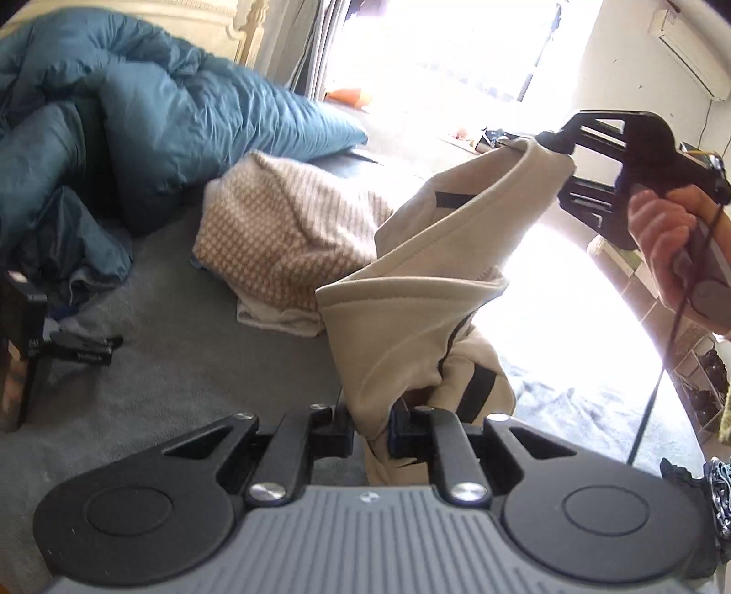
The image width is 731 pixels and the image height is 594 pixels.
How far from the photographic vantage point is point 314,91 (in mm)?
1638

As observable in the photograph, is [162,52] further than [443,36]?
No

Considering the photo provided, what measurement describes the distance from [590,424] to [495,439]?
661 mm

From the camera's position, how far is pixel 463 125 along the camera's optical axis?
2.181 meters

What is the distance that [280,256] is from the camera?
452 millimetres

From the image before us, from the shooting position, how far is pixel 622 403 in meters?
0.643

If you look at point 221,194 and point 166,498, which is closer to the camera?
point 166,498

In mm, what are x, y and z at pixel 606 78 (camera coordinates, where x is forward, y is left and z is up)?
(1448, -1551, 1524)

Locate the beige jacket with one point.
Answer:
(402, 315)

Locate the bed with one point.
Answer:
(174, 366)

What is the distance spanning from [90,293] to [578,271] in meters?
1.565

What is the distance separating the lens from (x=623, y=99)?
1445 mm

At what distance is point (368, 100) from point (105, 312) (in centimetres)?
211.1

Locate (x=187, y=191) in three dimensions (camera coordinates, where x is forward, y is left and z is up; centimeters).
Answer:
(50.7, 32.4, 20.4)

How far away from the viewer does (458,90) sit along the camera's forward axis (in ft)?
7.229

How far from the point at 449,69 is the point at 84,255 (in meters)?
2.700

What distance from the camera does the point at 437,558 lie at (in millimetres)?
42

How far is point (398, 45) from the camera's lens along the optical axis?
207.7 centimetres

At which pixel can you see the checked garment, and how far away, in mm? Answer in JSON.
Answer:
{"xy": [283, 238], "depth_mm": 456}

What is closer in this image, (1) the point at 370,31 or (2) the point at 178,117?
(2) the point at 178,117
